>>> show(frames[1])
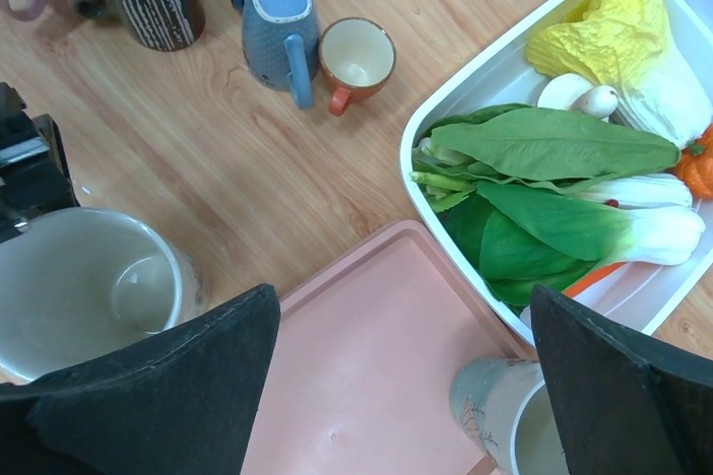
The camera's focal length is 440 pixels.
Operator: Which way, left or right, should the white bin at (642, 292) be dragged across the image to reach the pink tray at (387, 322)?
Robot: left
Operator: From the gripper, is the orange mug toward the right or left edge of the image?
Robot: left
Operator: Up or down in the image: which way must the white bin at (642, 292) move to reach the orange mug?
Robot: up
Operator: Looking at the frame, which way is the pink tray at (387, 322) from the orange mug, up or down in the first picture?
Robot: down
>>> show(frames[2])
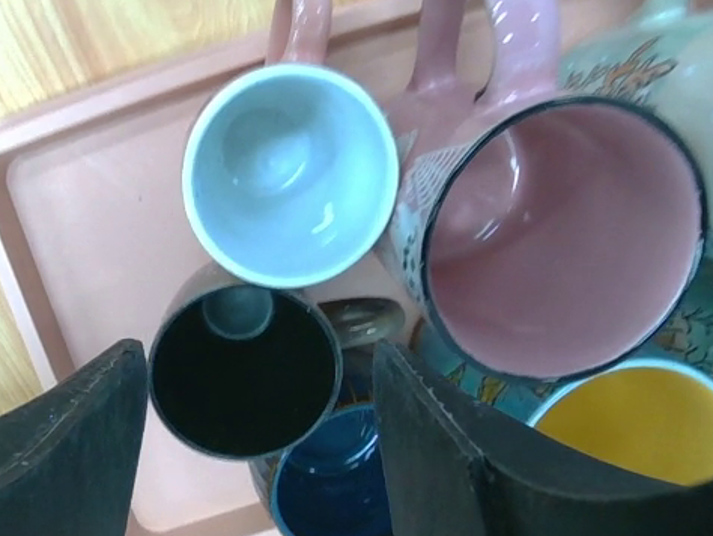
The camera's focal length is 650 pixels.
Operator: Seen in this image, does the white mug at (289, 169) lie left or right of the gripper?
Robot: right
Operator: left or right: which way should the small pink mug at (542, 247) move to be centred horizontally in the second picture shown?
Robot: left
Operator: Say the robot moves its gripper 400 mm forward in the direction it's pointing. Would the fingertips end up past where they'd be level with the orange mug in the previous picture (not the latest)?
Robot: yes
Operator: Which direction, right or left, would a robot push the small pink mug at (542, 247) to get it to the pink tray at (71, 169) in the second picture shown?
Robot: left
